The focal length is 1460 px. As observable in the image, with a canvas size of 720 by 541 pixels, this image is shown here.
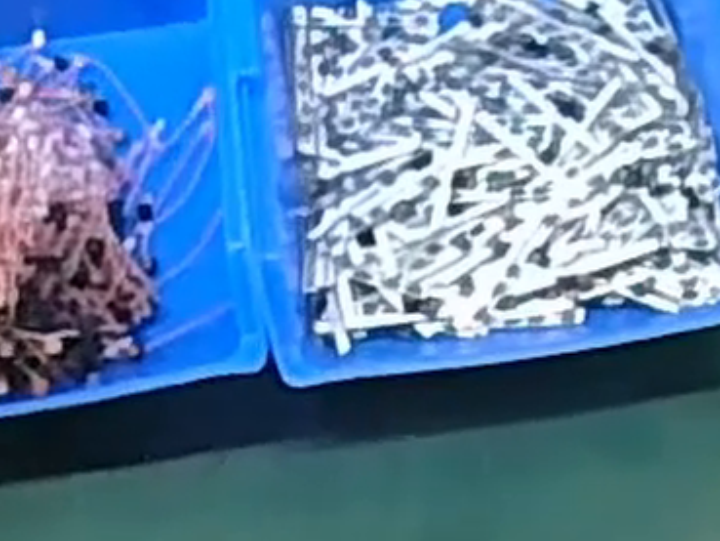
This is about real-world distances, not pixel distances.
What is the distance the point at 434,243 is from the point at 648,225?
53 millimetres

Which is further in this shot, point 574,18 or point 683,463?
point 574,18

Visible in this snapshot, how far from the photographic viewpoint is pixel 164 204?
1.288 ft

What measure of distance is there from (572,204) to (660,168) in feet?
0.078

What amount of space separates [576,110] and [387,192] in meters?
0.055

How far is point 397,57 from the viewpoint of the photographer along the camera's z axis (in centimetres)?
40.6

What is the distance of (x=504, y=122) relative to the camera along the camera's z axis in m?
0.379

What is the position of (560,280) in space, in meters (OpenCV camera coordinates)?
(0.049, 0.002, 0.354)

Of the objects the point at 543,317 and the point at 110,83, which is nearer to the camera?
the point at 543,317

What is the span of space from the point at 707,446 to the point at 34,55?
0.694 ft

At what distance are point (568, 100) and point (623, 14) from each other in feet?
0.128

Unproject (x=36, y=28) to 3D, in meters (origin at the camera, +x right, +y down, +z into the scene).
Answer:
(-0.090, -0.068, 0.414)

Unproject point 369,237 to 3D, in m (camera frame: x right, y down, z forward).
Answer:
(0.003, -0.008, 0.365)

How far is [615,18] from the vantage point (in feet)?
1.320

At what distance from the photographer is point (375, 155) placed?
377 millimetres

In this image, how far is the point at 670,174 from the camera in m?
0.360

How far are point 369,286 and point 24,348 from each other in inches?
3.28

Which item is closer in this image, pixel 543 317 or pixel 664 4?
pixel 543 317

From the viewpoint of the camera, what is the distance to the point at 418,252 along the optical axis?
364 mm

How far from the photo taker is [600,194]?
1.186ft

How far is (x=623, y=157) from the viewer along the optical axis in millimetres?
366
